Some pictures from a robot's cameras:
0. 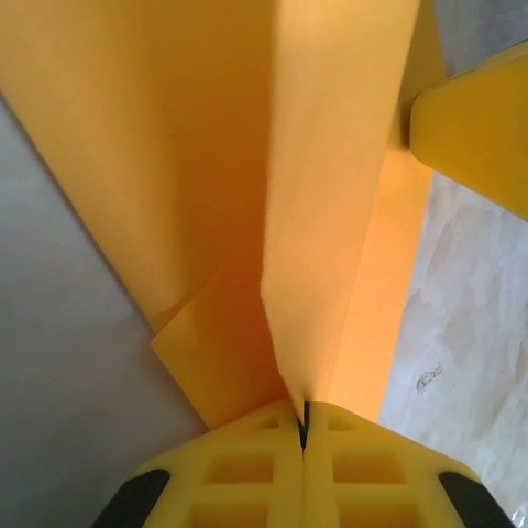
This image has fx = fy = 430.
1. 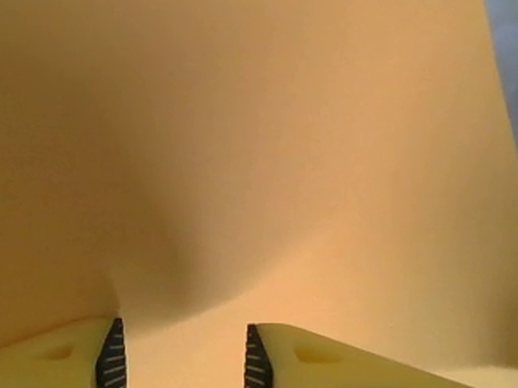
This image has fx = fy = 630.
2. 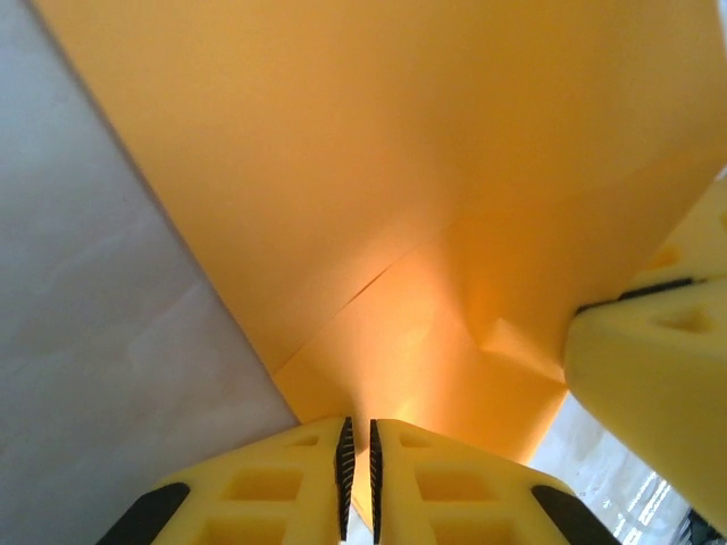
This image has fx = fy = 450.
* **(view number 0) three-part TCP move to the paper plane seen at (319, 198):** 0.3cm to the right, then 4.5cm up, then 2.0cm forward.
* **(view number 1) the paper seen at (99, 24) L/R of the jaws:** Left.
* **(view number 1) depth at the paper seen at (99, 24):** 7.6cm.
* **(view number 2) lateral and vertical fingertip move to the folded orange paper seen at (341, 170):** 0.3cm to the left, then 5.4cm up.
